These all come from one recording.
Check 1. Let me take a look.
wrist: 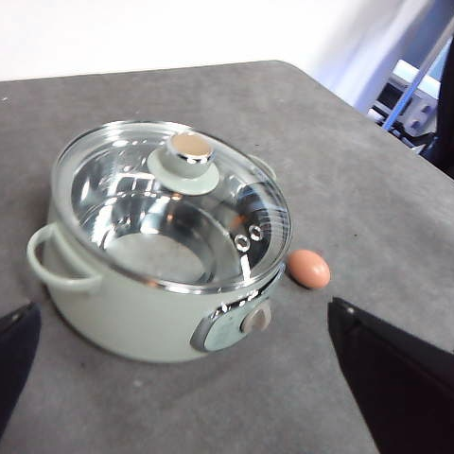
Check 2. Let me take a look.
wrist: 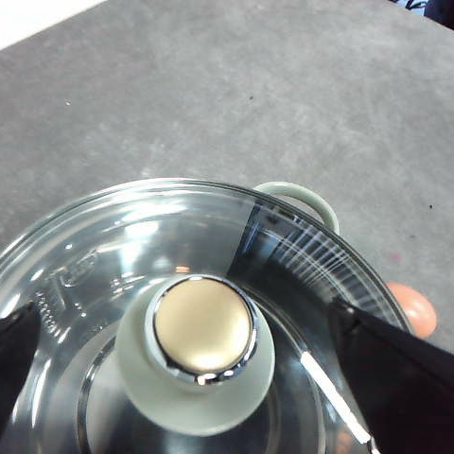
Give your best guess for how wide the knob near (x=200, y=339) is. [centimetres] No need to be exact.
7 cm

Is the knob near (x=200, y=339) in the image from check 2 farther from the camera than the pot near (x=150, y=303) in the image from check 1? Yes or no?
no

